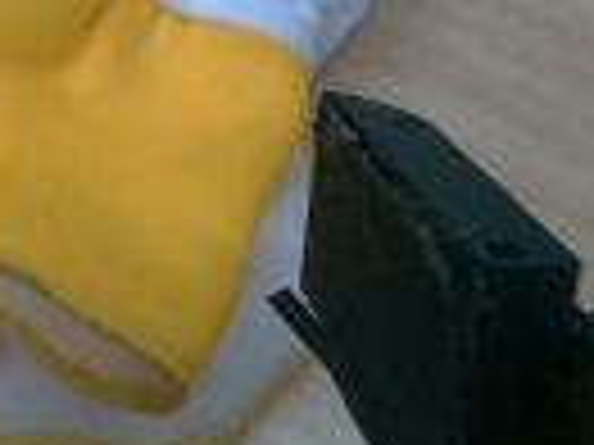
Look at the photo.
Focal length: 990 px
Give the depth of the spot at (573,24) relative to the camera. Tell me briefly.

That's 222 millimeters.

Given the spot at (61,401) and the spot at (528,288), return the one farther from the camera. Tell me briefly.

The spot at (61,401) is further.

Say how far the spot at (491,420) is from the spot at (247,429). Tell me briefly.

~97 millimeters

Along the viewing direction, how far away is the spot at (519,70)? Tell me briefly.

Depth: 214 millimeters.

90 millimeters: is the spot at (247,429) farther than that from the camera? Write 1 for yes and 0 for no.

1

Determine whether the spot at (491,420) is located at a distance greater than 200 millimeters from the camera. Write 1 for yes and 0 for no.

0

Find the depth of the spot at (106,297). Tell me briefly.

The spot at (106,297) sits about 149 millimeters away.

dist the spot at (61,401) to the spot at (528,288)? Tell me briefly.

Straight line: 112 millimeters.

